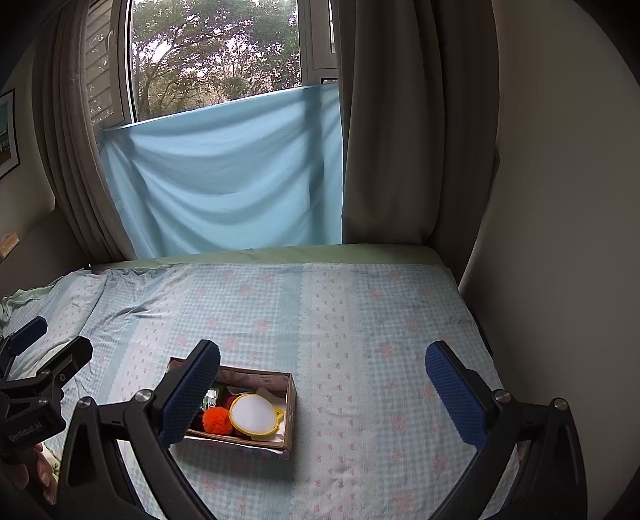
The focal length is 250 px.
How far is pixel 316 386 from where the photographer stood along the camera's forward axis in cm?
56.2

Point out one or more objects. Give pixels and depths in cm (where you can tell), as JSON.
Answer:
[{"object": "wall", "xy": [560, 200]}, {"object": "box", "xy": [291, 408], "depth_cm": 46.1}]

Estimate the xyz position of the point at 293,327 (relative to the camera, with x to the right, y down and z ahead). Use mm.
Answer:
(-78, 152, 697)

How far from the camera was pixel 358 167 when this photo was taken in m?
0.78

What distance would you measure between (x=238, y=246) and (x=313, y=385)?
896mm

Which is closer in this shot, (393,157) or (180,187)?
(393,157)

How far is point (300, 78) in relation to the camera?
29.48 inches

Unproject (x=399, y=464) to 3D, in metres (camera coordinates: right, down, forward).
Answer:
(0.172, 0.410, 0.392)

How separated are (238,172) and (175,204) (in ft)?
1.28

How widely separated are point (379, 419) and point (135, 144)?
4.808ft

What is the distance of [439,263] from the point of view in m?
0.88

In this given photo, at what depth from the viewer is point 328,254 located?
0.94 metres

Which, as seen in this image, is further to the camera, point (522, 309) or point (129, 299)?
point (129, 299)

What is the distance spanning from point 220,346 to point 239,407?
24.3 centimetres

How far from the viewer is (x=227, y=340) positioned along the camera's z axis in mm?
668

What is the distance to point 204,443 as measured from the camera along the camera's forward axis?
0.43m

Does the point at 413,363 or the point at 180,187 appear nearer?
the point at 413,363

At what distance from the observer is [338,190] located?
3.470 ft
